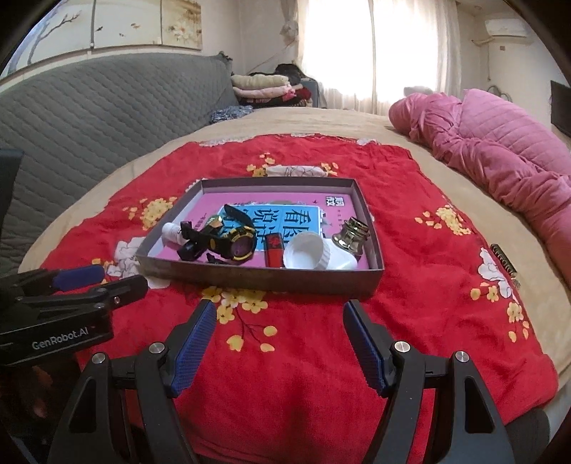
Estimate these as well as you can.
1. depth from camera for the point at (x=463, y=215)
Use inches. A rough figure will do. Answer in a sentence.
The camera is 13 inches from the point at (x=463, y=215).
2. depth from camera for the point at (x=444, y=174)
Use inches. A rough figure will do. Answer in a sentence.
The camera is 20 inches from the point at (x=444, y=174).
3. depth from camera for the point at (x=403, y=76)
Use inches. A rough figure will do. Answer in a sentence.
The camera is 71 inches from the point at (x=403, y=76).
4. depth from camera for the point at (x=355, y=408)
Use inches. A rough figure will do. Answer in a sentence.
The camera is 5 inches from the point at (x=355, y=408).
